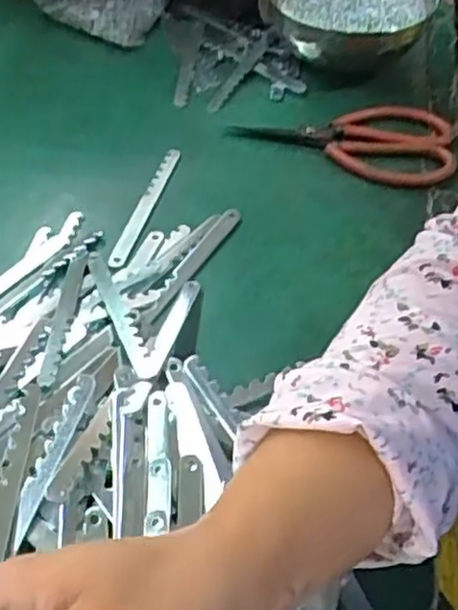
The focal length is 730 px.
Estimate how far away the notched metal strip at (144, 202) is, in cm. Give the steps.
Endpoints: (176, 149), (112, 268)
True size ~ 10.8 cm
Apparent size = sqrt((176 - 112)**2 + (268 - 149)**2) = 135 px
Depth = focal length * true size / apparent size = 730 * 10.8 / 135 = 58.4 cm
